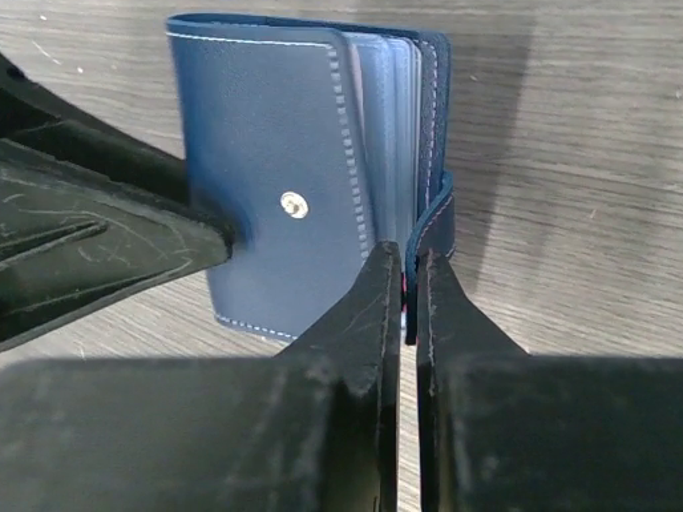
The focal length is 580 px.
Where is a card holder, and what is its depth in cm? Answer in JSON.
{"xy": [314, 99], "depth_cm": 15.2}
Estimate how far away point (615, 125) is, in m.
0.189
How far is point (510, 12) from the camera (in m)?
0.205
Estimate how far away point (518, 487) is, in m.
0.030
